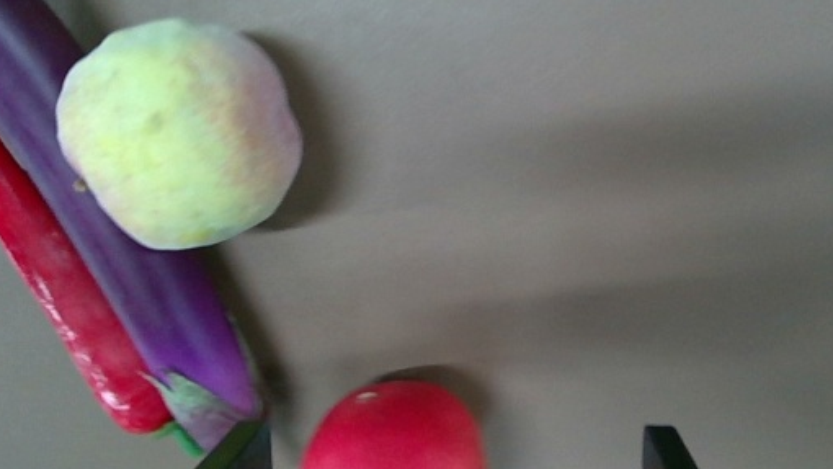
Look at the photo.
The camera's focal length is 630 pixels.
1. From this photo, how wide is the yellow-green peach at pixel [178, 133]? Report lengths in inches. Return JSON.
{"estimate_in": 2.8}
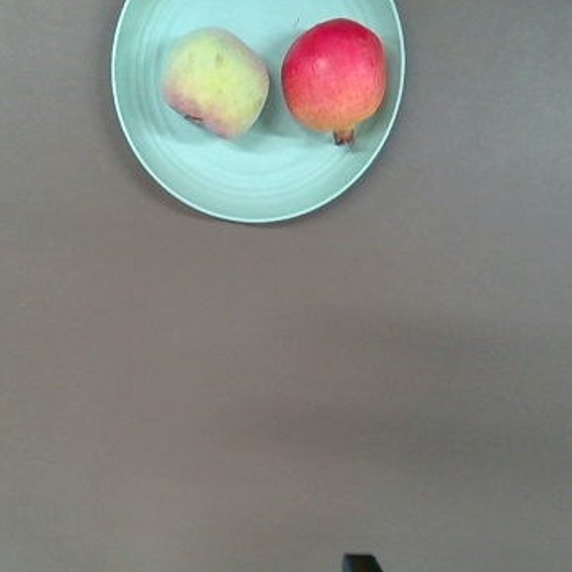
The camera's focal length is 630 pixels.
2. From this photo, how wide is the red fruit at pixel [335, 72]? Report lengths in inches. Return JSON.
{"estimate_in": 3.0}
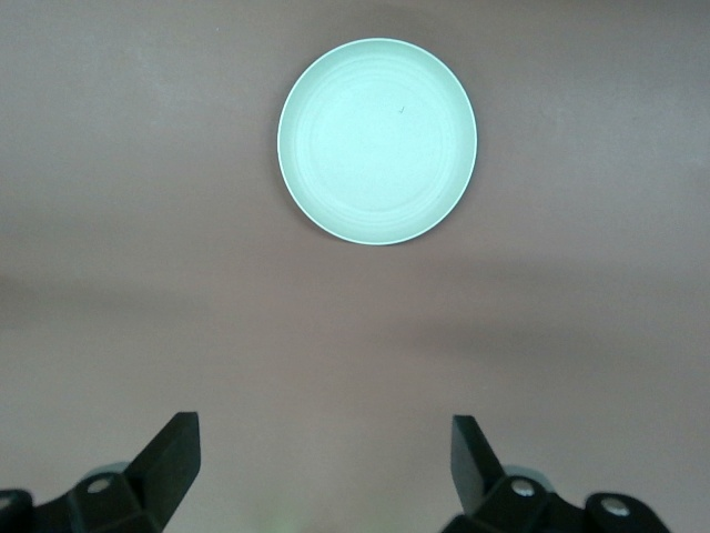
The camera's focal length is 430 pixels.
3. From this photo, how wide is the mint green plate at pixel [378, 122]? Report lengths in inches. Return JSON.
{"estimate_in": 8.9}
